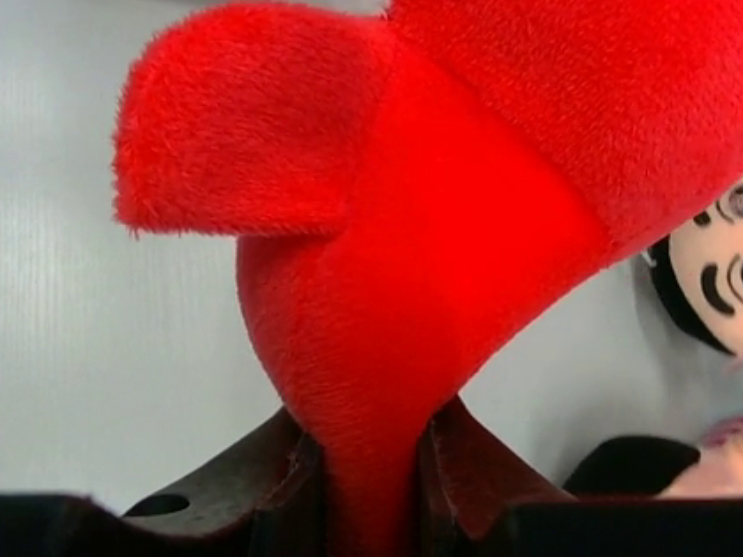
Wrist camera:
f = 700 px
To close the gap between the bright red stuffed toy @ (517, 59) and the tail fin @ (246, 112) by moving only the tail fin @ (246, 112), which way should the arm slide it in the image, left or right? Format: JSON
Answer:
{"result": "right"}
To touch the bright red stuffed toy @ (517, 59) and then the tail fin @ (246, 112), should the gripper travel to the right or left? Format: JSON
Answer:
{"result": "left"}
